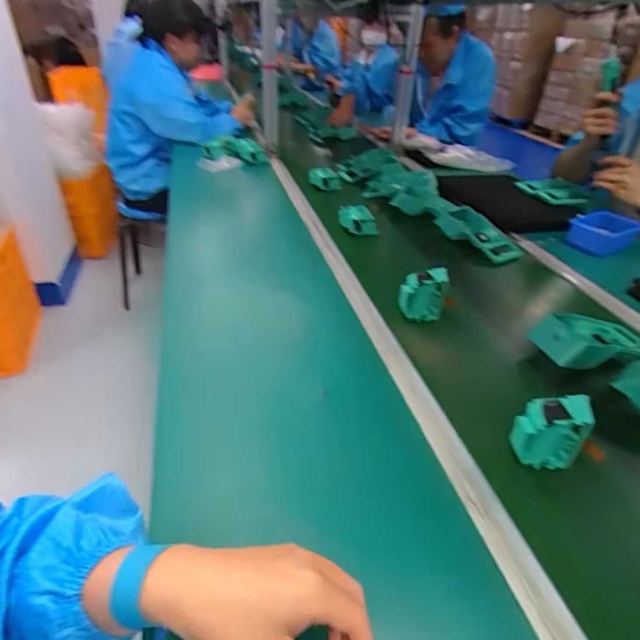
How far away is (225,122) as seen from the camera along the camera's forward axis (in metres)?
1.63

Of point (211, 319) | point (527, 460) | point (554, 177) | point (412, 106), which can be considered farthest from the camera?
point (211, 319)

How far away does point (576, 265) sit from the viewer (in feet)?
3.29

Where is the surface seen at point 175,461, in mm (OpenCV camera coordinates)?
(-663, 650, 2015)

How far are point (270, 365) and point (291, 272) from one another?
0.48 meters

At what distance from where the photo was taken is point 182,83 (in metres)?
1.49

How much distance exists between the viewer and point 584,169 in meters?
1.20

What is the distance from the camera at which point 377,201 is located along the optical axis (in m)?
1.15

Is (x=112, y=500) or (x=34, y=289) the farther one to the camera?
(x=34, y=289)

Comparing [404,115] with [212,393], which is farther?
[212,393]

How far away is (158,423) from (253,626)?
1.93 meters

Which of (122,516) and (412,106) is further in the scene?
(412,106)

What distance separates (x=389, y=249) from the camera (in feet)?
3.66

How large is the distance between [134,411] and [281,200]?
49.44 inches

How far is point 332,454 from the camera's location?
71.57 inches

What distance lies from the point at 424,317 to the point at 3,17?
176.1 centimetres

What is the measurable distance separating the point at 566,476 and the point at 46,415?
2207 mm

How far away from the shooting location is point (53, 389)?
2038 mm

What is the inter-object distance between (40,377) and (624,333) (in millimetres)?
2240

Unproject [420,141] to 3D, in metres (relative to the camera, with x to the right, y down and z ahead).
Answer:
(0.346, -0.613, 1.510)

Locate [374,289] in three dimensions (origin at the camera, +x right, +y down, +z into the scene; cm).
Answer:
(14.1, -7.8, 113.4)

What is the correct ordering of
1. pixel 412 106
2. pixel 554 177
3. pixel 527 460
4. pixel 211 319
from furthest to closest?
pixel 211 319
pixel 412 106
pixel 554 177
pixel 527 460

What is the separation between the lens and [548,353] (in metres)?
0.62
